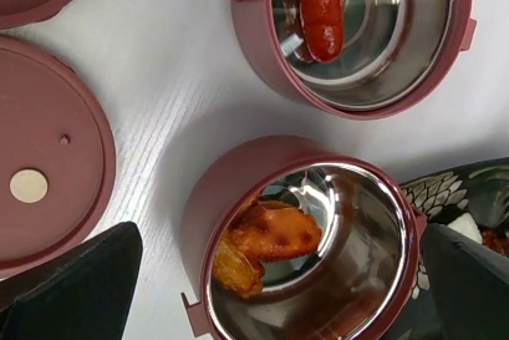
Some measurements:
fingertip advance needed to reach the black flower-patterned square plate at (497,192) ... 19.2 centimetres
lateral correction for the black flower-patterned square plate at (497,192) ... right 18.8 centimetres
